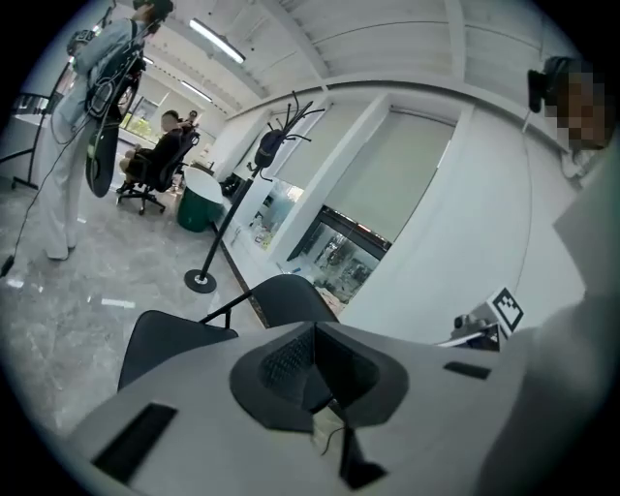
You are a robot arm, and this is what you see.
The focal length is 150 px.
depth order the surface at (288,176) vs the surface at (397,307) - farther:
The surface at (288,176).
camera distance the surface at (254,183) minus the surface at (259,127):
-0.86 metres.
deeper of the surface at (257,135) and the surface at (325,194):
The surface at (257,135).
